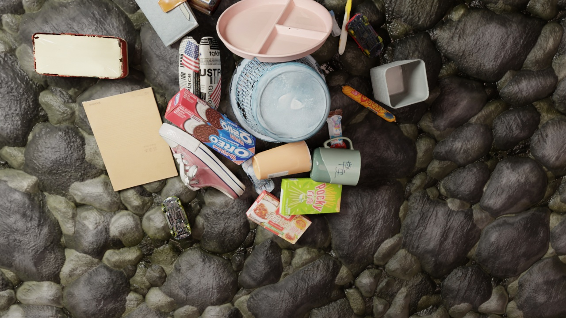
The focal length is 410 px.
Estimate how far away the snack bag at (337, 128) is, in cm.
96.6
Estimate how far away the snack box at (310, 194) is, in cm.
97.9
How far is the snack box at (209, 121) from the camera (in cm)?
87.6
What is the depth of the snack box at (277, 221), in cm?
99.3
